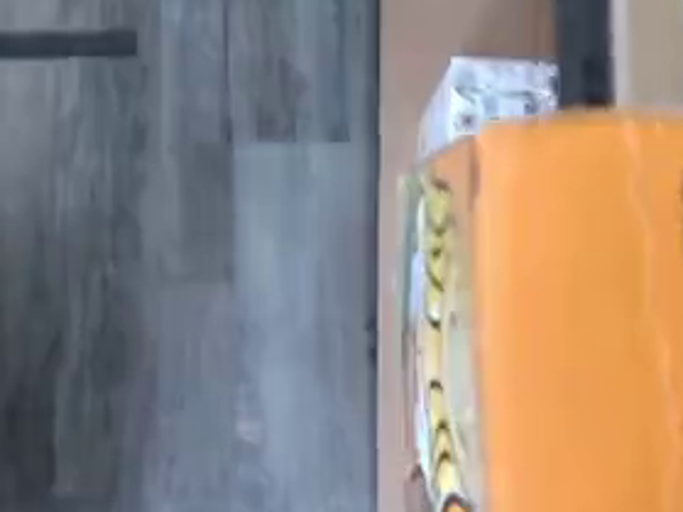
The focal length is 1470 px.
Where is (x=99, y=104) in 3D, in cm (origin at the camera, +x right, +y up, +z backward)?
(-17.5, 10.9, -106.1)

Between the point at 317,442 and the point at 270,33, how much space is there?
0.298 metres

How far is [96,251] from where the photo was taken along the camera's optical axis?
3.444 feet

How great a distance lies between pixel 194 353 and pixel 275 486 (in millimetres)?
108

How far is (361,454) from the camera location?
41.28 inches

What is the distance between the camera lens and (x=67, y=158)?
1056 mm

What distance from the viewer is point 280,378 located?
104.9cm

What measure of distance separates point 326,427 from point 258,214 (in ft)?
0.524

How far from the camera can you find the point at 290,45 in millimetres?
1077

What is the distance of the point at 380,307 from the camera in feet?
3.348

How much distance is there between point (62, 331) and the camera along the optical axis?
1.042 metres

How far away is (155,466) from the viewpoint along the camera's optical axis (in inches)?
40.74

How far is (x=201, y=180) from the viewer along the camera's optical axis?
3.480 feet

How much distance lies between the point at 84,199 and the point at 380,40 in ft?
0.805

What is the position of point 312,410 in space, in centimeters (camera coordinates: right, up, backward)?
(-2.1, -10.9, -104.9)

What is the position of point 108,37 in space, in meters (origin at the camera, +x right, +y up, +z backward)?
(-0.169, 0.158, -1.066)

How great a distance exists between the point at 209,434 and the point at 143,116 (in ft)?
0.762

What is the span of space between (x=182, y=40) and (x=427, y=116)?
0.732 feet
